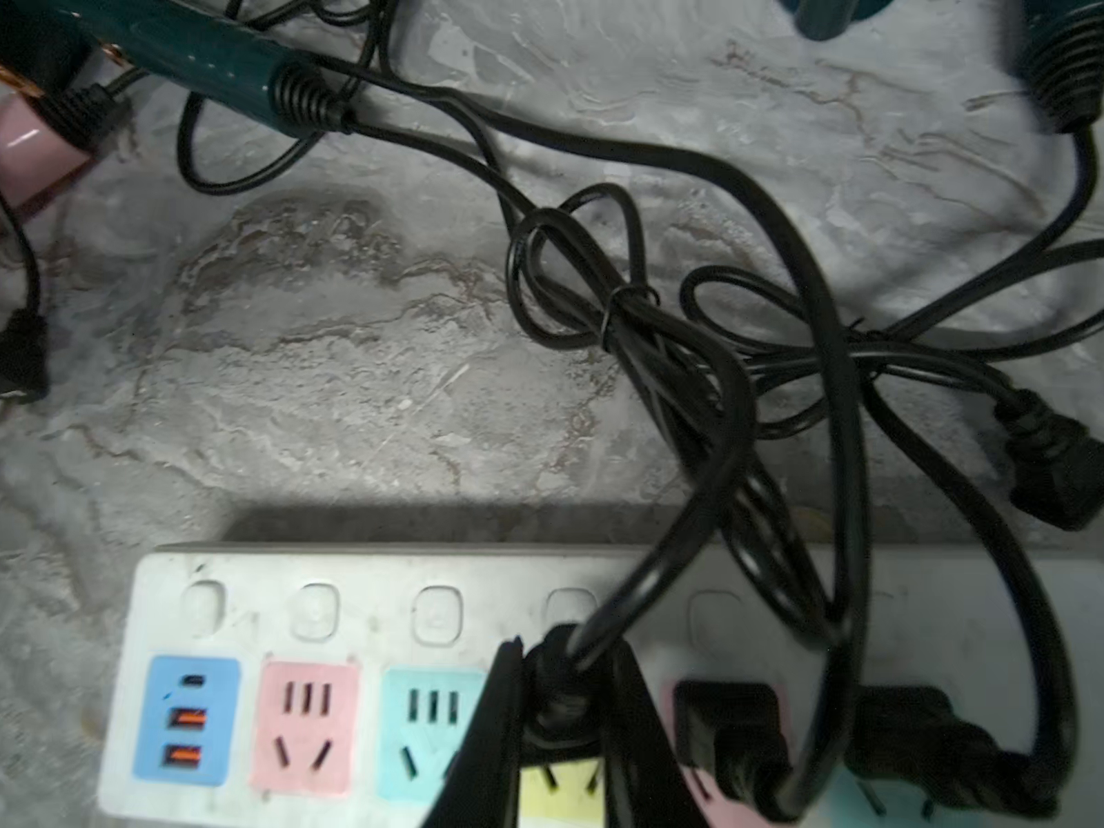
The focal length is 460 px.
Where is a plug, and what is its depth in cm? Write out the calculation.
Location: (1073, 470)
Opposite edges: (1021, 510), (1076, 421)
Span in pixels = sqrt((1076 - 1021)^2 + (510 - 421)^2) = 105 px
Actual span ≈ 3.0 cm
Depth = focal length * actual span / span in pixels = 460 * 3.0 / 105 = 13.1 cm
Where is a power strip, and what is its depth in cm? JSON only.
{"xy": [361, 636], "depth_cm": 14.5}
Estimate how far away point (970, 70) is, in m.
0.19
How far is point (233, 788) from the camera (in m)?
0.14
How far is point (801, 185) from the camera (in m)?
0.19
